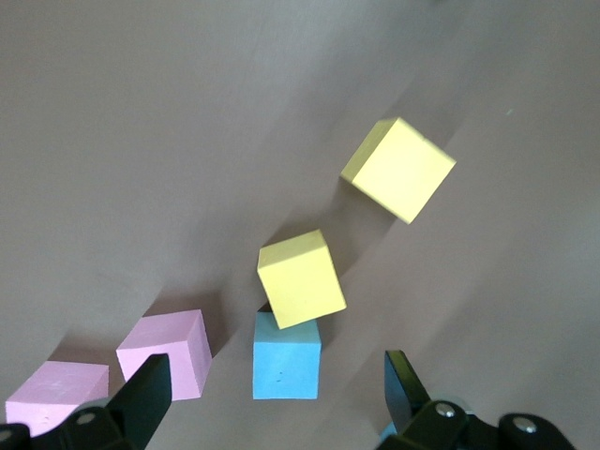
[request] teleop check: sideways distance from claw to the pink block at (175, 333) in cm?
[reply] Close to 10.3 cm left.
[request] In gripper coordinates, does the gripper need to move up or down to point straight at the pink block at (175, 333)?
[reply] You'd move down.
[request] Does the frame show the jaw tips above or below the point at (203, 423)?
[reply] The jaw tips appear above the point at (203, 423) in the frame.
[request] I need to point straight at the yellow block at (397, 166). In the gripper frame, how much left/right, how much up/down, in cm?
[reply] Move 8.7 cm right and 9.2 cm up.
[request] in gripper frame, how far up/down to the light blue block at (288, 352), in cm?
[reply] The gripper should go 6.7 cm down.
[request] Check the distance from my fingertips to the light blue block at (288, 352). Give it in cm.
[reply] roughly 16.1 cm
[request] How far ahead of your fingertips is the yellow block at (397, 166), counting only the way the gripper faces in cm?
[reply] About 13.6 cm along the axis.
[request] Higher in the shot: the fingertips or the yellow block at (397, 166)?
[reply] In the shot, the yellow block at (397, 166) appears higher than the fingertips.
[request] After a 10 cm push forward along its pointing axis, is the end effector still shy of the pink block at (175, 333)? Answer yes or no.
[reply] Yes
